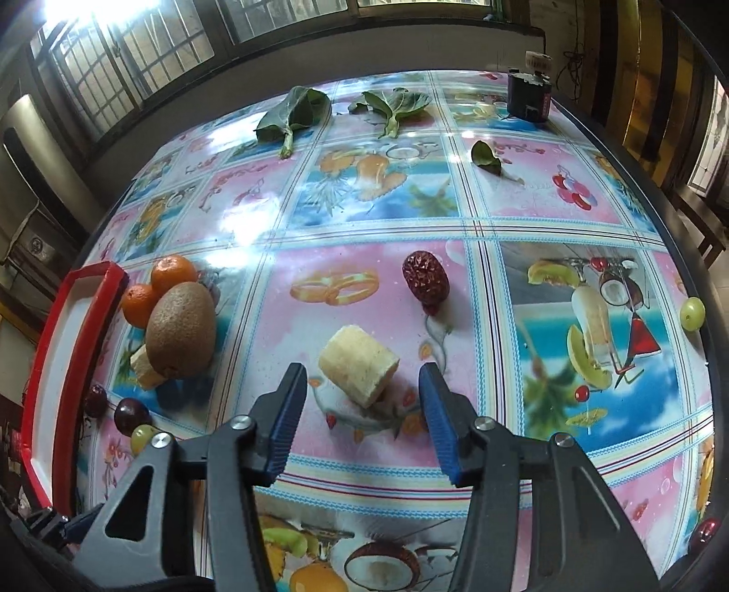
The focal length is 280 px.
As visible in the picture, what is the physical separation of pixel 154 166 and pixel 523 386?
25.53 inches

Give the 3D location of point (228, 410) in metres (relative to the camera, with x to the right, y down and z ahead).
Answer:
(-0.074, 0.061, 0.135)

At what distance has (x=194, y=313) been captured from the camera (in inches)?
5.35

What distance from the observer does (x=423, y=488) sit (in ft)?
0.326

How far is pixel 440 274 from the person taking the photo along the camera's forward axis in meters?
0.134

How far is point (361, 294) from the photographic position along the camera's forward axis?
0.514ft

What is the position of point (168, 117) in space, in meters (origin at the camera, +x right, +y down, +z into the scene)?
(-0.970, -0.922, 0.934)

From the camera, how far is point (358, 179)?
0.708ft

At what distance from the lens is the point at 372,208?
0.633ft

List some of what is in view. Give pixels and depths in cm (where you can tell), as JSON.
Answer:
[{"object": "dark jar", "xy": [528, 98], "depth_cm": 21.6}, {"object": "grape", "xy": [693, 313]}, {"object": "tray", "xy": [40, 364]}]

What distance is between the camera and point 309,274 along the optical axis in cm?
17.2

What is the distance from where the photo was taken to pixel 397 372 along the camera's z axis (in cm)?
13.0

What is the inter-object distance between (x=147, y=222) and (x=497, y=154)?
417 millimetres

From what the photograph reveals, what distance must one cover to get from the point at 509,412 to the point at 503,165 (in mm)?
195

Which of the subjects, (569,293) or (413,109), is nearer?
(569,293)

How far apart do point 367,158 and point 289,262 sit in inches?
5.00

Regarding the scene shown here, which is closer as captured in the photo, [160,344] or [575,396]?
[575,396]

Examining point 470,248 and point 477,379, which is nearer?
point 477,379
